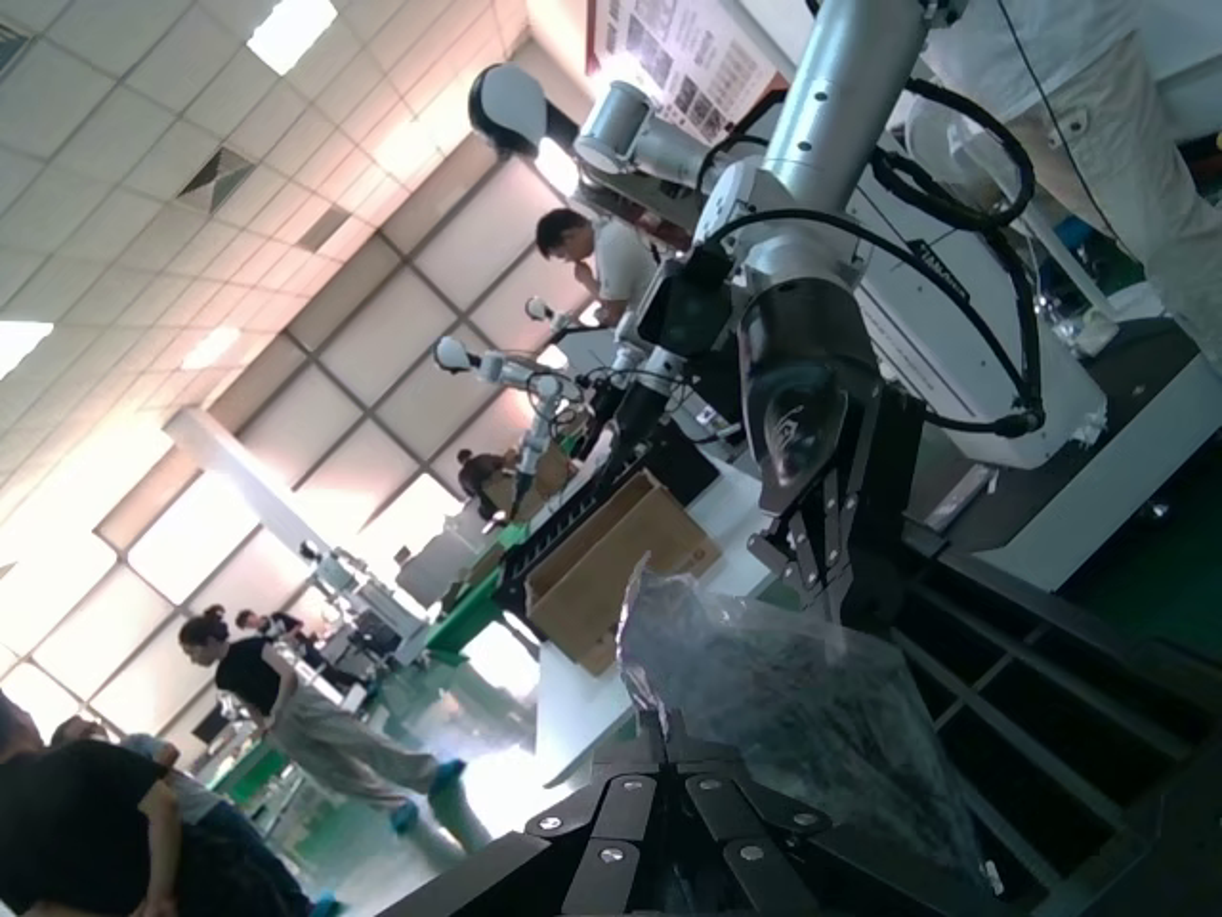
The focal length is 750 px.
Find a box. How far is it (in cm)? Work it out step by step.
Position in the image: (575, 591)
Endpoints: (550, 638), (682, 508)
Size in the image = sqrt((682 - 550)**2 + (638 - 508)**2) = 185 px
True size ~ 30.2 cm
Distance from the camera = focal length * true size / size in the image = 750 * 30.2 / 185 = 122.4 cm
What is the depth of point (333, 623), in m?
6.38
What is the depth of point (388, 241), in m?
6.81
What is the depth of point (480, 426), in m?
6.90
